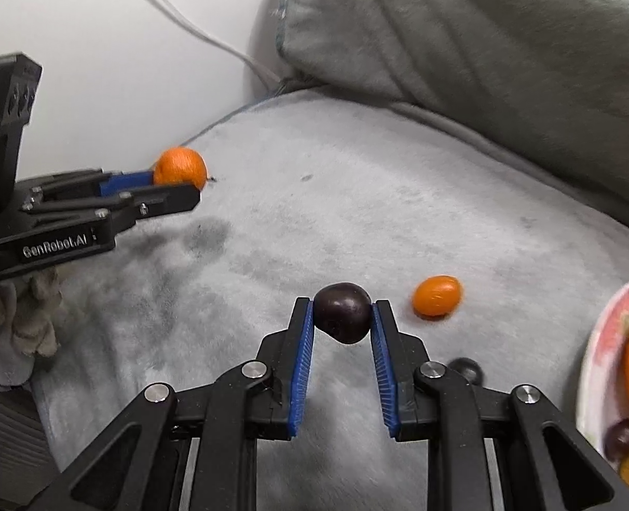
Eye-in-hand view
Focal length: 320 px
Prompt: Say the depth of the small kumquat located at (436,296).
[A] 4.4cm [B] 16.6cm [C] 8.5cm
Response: B

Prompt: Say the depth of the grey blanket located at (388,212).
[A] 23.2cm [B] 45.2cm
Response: A

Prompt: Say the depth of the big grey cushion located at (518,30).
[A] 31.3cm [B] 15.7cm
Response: B

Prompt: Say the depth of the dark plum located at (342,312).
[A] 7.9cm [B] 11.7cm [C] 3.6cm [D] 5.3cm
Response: B

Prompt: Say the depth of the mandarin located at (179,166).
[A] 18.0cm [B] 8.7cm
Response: A

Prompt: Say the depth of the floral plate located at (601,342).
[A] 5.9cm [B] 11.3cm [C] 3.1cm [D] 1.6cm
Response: B

